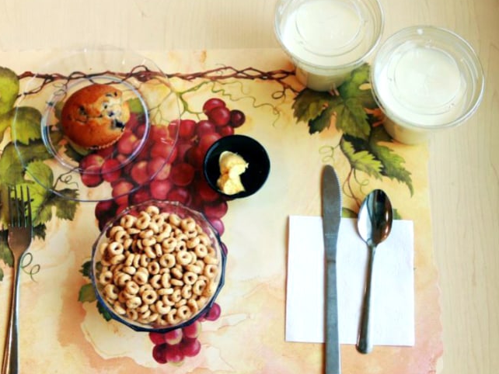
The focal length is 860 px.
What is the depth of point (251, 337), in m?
0.788
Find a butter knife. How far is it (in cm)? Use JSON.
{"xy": [330, 269], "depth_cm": 79.2}
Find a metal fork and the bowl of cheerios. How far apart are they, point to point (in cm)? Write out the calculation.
Metal fork: at (18, 251), depth: about 81.3 cm
Bowl of cheerios: at (158, 265), depth: about 76.1 cm
Difference across the image: about 13.5 cm
Depth difference = 81.3 - 76.1 = 5.2 cm
Distance = sqrt(difference across the image^2 + depth difference^2) = sqrt(13.5^2 + 5.2^2) = 14.5 cm
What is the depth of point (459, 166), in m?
0.822
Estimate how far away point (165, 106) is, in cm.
84.5
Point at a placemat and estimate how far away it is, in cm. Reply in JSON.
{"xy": [249, 239], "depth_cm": 81.2}
